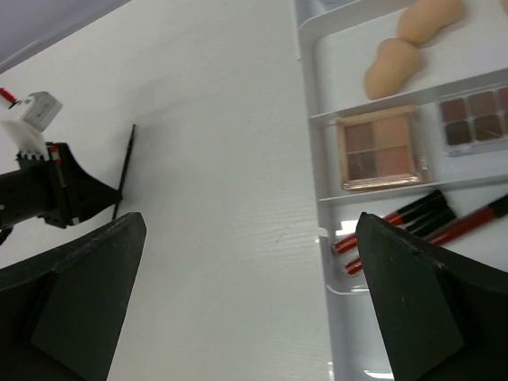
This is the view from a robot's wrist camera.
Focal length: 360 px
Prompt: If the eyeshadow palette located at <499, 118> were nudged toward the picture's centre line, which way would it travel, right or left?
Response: left

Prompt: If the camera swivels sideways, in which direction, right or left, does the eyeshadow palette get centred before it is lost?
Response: right

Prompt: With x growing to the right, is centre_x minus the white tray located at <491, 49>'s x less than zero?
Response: yes

